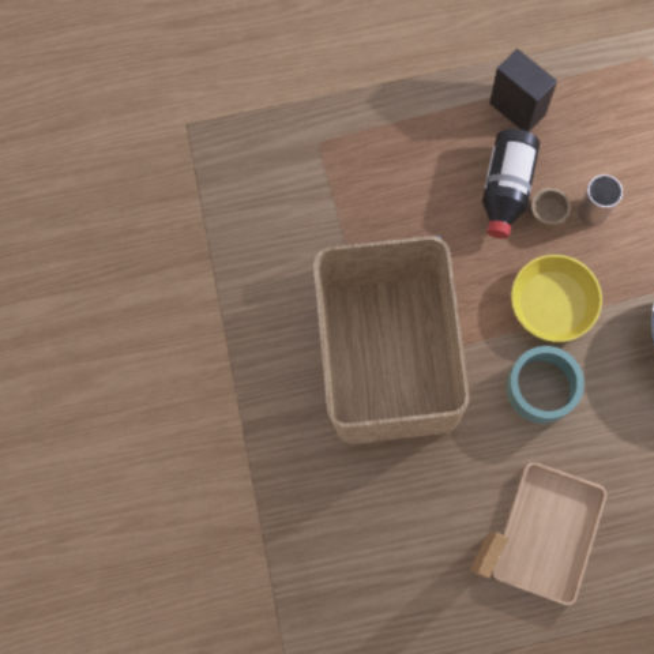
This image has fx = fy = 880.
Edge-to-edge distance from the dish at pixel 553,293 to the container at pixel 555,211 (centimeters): 4.3 centimeters
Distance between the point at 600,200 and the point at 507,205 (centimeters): 14.7 centimeters
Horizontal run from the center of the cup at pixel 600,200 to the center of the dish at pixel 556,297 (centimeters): 14.7 centimeters
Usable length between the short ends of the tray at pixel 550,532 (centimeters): 14.7 centimeters
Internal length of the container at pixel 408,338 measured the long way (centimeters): 20.8 centimeters
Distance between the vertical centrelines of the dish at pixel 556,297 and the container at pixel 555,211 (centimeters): 12.9 centimeters
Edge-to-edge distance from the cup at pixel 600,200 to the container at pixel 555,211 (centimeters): 1.5 centimeters
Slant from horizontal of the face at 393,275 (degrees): 89 degrees
